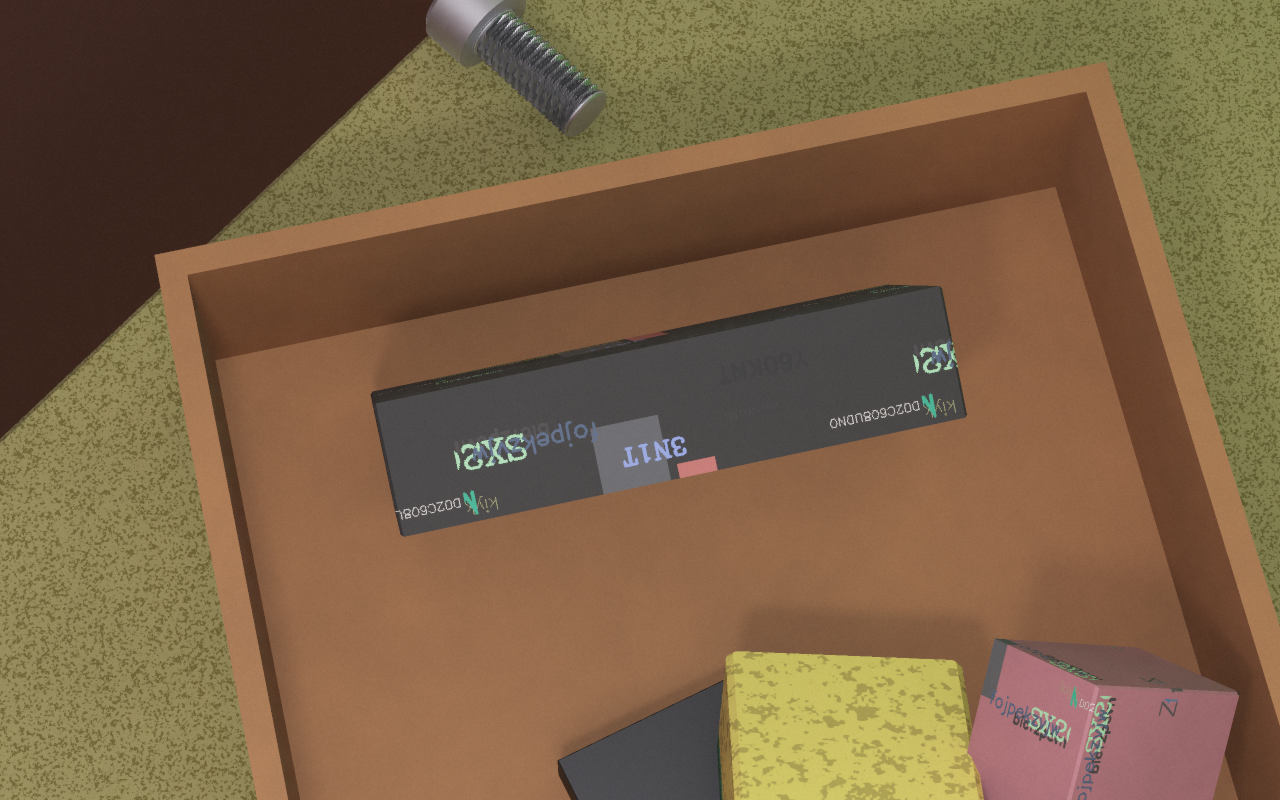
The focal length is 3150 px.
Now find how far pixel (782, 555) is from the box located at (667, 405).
101 mm
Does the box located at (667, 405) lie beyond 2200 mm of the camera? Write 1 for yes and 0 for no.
0
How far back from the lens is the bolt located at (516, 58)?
1039 mm
